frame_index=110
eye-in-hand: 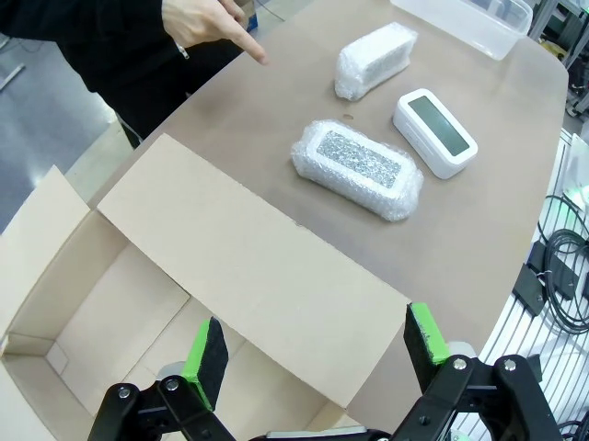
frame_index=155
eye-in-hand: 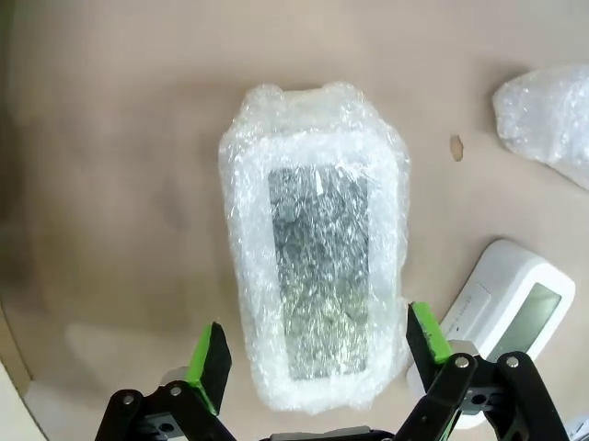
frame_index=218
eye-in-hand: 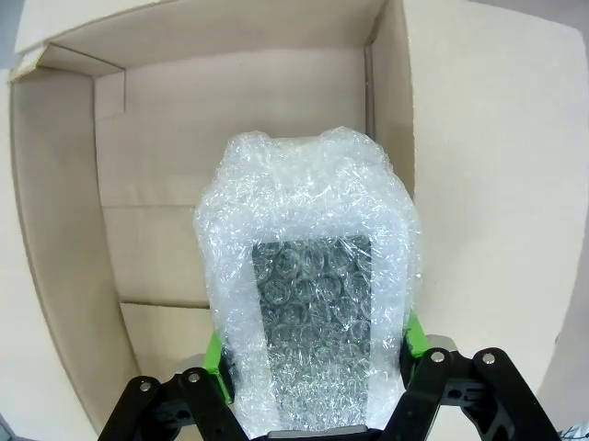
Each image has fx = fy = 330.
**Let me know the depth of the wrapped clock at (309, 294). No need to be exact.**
Depth: 4 inches.

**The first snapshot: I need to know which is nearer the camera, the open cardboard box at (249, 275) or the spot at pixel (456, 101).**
the open cardboard box at (249, 275)

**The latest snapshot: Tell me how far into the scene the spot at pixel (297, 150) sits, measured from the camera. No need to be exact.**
Maybe 5 inches.

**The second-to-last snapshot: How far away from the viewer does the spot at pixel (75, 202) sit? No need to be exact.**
About 7 inches.

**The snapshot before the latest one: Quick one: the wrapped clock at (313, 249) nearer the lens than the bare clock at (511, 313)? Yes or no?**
Yes

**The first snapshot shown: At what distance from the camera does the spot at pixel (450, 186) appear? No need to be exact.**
Depth: 17 inches.

